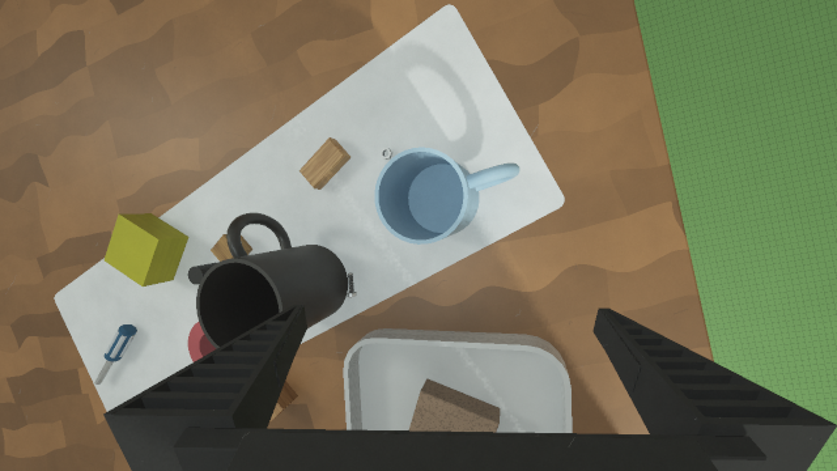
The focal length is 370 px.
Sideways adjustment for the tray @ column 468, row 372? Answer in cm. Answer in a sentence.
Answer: Lining my fingers up with the tray takes a sideways move of 3.2 centimetres right.
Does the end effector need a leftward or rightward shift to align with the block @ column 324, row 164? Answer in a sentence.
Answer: Horizontally, the block @ column 324, row 164 is offset from the gripper to the left.
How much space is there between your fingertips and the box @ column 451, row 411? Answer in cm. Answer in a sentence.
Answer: Right now, the box @ column 451, row 411 is 21.4 centimetres from the gripper tips.
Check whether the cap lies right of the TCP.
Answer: nope
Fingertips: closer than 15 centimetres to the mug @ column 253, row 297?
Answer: nope
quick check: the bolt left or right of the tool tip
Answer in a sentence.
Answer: With the gripper as reference, the bolt sits to the left.
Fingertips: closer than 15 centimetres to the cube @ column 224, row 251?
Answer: nope
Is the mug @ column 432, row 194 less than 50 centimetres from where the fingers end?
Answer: yep
